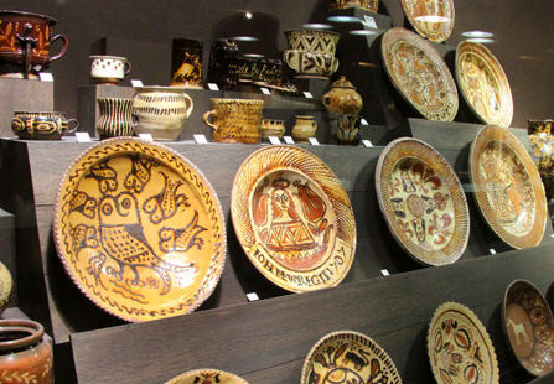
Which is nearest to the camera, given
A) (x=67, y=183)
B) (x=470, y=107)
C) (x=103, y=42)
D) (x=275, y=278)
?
(x=67, y=183)

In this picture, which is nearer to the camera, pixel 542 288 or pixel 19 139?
pixel 19 139

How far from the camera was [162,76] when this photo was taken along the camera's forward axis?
2452mm

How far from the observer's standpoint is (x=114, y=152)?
1728mm

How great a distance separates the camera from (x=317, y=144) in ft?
7.65

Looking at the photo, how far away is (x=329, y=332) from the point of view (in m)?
1.89

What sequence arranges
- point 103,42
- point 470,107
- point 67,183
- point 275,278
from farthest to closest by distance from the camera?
point 470,107 → point 103,42 → point 275,278 → point 67,183

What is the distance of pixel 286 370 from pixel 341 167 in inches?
32.0

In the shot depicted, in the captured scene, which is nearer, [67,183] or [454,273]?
[67,183]

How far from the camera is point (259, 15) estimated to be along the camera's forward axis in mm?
2789

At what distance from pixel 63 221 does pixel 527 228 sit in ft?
6.81

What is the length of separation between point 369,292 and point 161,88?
35.1 inches

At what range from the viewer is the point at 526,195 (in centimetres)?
296

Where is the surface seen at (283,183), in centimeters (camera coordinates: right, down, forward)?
(2, -3, 213)

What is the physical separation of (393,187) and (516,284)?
0.64 metres

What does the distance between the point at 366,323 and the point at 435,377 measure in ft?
1.00

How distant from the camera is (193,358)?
64.0 inches

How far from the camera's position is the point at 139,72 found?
2396mm

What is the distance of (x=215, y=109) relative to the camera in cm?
210

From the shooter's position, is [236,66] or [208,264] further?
[236,66]

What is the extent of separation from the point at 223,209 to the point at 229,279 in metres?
0.21

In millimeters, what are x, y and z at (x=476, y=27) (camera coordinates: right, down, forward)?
(1156, -951, 3748)

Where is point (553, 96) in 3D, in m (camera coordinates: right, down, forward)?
(1.16, -0.40, 2.70)
